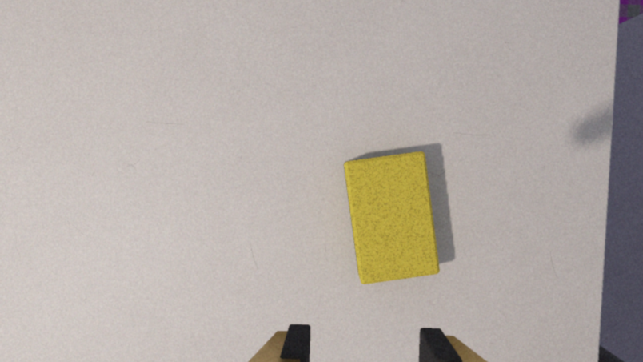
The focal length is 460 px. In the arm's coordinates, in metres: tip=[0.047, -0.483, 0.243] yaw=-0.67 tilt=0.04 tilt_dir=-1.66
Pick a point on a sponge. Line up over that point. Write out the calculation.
Sponge: at (392, 217)
Going straight down, the gripper lands at: (339, 227)
Gap right in the image ≈ 0.038 m
Gap up in the image ≈ 0.011 m
Image right, in the arm's axes = (cos(yaw), sin(yaw)) = (cos(-0.67), sin(-0.67)) = (0.784, -0.621)
Image up, in the arm's axes = (-sin(yaw), cos(yaw)) = (0.621, 0.784)
Move = gap right * image right + gap up * image up = 0.038 * (0.784, -0.621) + 0.011 * (0.621, 0.784) = (0.037, -0.015) m
New position = tip + move = (0.047, -0.483) + (0.037, -0.015) = (0.084, -0.498) m
Distance to move = sqrt(0.037^2 + (-0.015)^2) = 0.040 m
Lined up before moving (within 0.02 m)? 0.040 >= 0.02, so no
